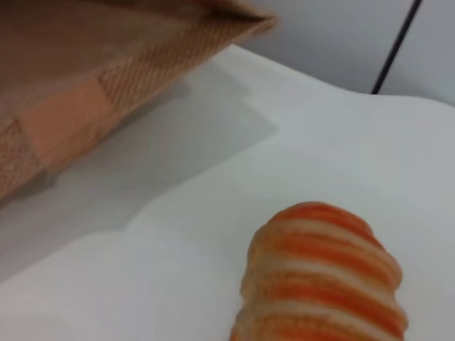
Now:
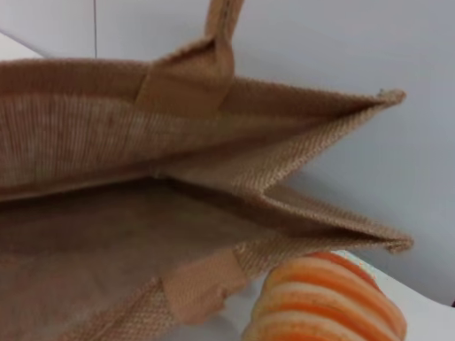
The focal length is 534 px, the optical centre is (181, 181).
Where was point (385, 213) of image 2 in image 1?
out of view
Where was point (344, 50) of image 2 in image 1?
out of view
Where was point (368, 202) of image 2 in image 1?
out of view
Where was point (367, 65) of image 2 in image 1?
out of view
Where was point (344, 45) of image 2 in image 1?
out of view
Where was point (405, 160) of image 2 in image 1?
out of view
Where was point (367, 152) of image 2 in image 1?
out of view
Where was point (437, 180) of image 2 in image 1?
out of view
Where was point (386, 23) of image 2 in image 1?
out of view
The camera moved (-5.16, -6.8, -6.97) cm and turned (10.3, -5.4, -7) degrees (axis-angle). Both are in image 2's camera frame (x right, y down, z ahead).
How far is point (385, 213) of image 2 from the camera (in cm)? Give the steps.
In image 1: out of view, so can't triangulate
Estimated depth ~ 41.5 cm
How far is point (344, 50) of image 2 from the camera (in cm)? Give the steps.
In image 1: out of view, so can't triangulate
Estimated depth ~ 37.8 cm
